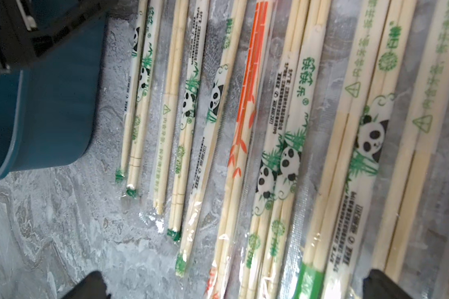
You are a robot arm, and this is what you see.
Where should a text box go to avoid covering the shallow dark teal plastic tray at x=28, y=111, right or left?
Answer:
right
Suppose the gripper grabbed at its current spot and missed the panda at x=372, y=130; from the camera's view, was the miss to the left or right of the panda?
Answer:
left
